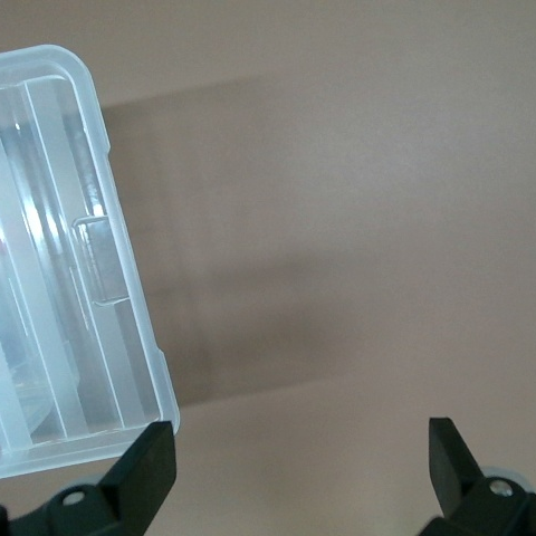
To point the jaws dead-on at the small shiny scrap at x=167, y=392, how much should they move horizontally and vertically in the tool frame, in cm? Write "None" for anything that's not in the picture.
None
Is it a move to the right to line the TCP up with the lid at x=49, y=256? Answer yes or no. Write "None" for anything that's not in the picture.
no
